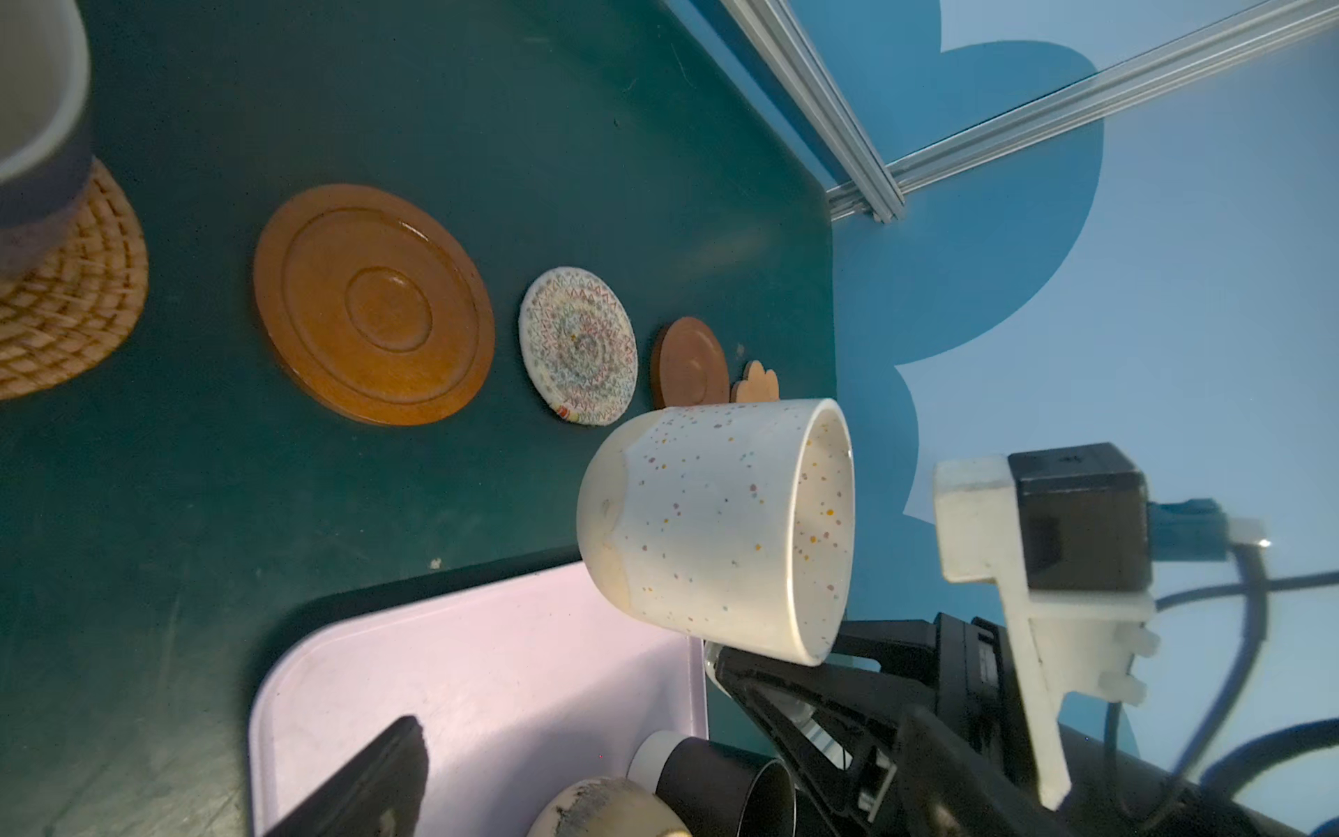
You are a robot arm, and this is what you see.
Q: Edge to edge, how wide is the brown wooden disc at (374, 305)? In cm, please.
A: 10.3 centimeters
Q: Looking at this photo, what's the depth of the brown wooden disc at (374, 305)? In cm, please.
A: 22.7 centimeters
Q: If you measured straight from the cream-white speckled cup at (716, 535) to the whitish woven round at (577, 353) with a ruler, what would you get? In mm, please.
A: 210 millimeters
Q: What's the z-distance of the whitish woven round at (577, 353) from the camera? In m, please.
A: 0.322 meters
